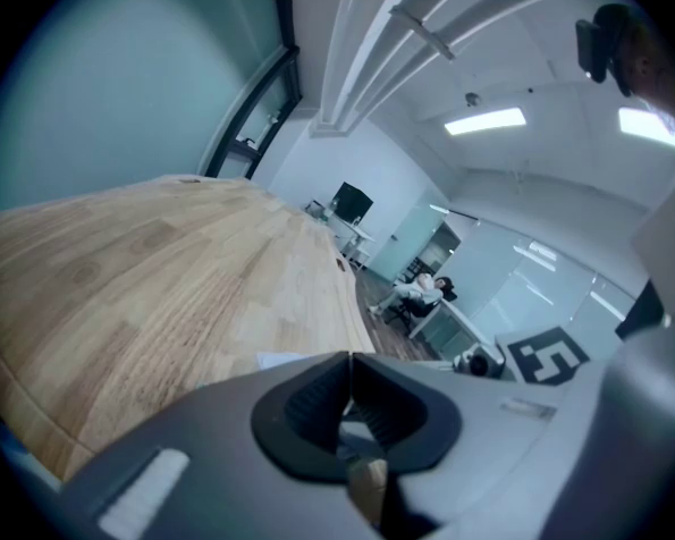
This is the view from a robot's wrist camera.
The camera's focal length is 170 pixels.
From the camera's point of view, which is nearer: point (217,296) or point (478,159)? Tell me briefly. Between point (217,296) and point (478,159), the one that comes first in depth is point (217,296).
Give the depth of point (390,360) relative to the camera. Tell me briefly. Seen from the camera, point (390,360) lies at a depth of 10 centimeters.
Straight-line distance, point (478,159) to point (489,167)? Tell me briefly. A straight line from point (478,159) to point (489,167) would be 31 centimeters long.
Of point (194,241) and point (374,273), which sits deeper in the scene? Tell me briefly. From the camera's viewpoint, the farther of point (194,241) and point (374,273) is point (374,273).
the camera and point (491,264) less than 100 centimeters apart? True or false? False.
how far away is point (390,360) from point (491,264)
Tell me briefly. In the real scene, point (491,264) and point (390,360) are separated by 337 centimeters, point to point.
